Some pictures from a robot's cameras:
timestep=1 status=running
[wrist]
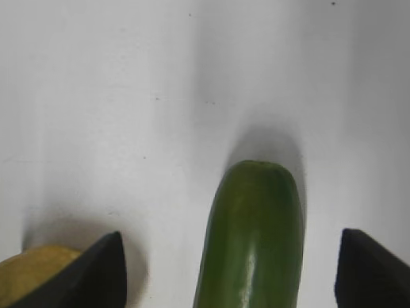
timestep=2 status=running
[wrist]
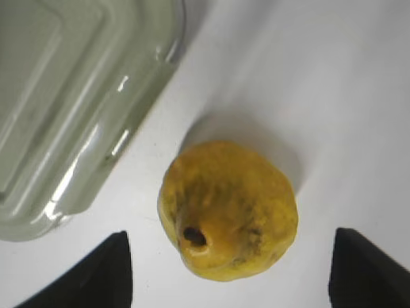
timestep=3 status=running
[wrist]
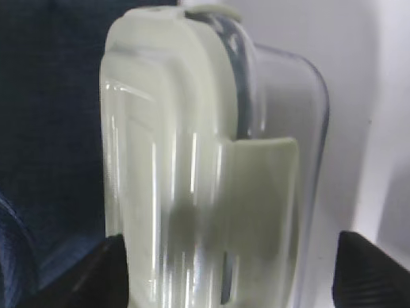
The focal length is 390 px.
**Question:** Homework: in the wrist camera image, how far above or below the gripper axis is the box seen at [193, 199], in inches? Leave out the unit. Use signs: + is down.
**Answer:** -0.8

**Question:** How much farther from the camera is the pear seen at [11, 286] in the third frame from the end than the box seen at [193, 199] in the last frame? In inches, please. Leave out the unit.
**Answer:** 2.3

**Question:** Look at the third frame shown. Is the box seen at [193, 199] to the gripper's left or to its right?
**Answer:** left

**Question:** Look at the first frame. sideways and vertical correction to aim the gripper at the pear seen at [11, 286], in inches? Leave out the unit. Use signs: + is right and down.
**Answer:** [-3.7, +1.6]

